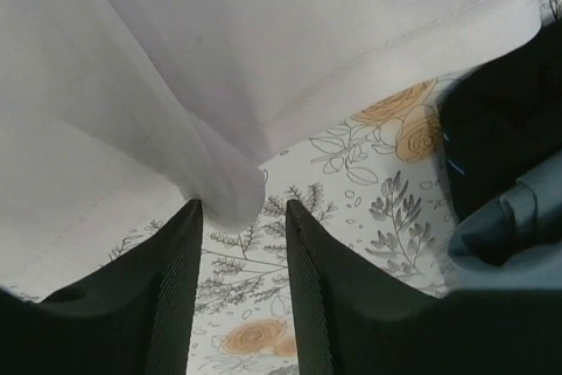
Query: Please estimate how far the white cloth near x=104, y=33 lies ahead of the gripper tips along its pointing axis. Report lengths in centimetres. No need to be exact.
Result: roughly 2cm
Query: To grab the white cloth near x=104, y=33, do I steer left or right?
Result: left
